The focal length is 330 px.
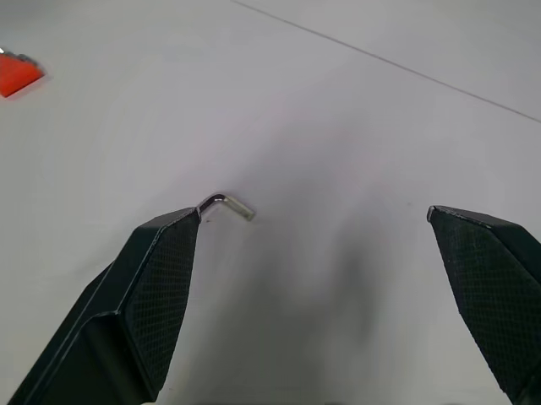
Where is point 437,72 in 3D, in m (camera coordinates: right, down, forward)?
(0.141, -0.107, 0.277)

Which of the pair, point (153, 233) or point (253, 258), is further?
point (253, 258)

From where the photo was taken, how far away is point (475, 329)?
0.078m

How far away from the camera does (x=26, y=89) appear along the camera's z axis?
0.706 ft

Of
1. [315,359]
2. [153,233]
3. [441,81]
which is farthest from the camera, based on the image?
[441,81]

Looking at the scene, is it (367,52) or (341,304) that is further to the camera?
(367,52)

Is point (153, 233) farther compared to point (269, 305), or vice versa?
point (269, 305)

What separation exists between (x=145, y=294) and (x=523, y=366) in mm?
73

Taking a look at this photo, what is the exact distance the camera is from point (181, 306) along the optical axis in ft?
0.269

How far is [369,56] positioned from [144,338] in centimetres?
28.7

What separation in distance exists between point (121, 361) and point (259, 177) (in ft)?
0.461

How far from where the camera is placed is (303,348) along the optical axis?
5.58 inches

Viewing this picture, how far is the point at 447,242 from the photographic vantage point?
94mm

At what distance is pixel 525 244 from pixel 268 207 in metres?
0.124

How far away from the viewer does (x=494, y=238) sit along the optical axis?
73 mm

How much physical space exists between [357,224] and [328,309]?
4.9cm

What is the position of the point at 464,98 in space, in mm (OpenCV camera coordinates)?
(155, -81, 262)

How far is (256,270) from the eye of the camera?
0.522 ft

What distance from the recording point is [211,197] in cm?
18.1

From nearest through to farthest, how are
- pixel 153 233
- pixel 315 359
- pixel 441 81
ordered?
pixel 153 233
pixel 315 359
pixel 441 81

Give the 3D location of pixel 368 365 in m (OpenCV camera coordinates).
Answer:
(0.042, 0.068, 0.138)

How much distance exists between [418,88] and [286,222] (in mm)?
172

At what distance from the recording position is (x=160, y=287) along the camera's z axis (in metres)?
0.071
